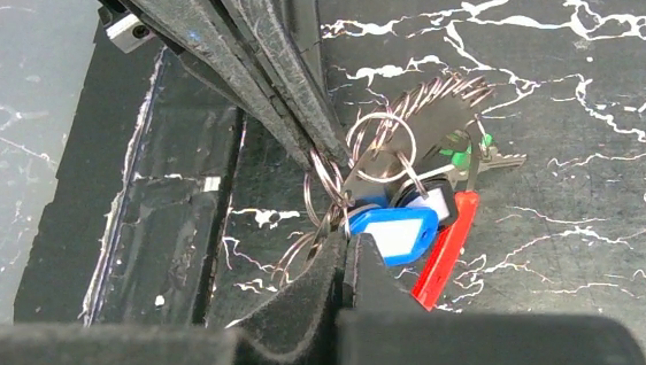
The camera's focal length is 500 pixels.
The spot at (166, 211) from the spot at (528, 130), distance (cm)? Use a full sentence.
The spot at (166, 211) and the spot at (528, 130) sit about 22.2 cm from each other.
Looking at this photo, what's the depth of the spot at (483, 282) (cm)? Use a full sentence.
Relative to the camera, the spot at (483, 282) sits at a depth of 24.9 cm.
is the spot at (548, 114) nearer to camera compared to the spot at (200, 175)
Yes
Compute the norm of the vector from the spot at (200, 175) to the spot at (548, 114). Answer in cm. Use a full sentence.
The distance of the spot at (200, 175) from the spot at (548, 114) is about 21.2 cm.
